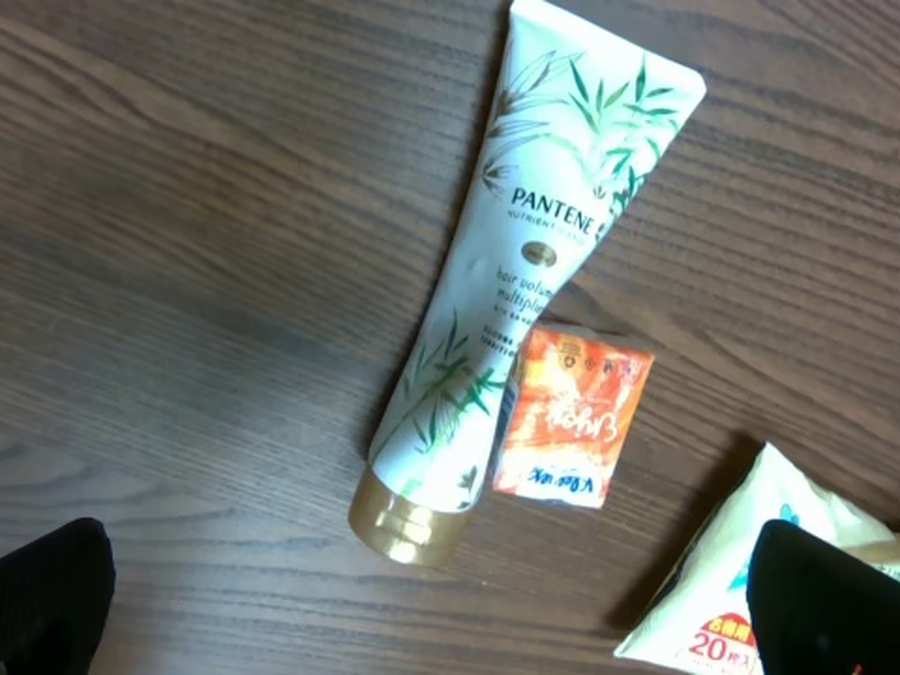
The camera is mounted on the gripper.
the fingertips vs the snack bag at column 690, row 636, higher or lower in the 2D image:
higher
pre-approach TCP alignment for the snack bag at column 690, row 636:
right 0.134 m, then down 0.192 m
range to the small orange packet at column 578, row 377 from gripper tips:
0.164 m
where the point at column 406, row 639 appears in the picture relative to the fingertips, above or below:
below
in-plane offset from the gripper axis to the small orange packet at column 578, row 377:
right 0.064 m, then down 0.050 m
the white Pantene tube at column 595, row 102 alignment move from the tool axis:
right 0.062 m, then up 0.053 m
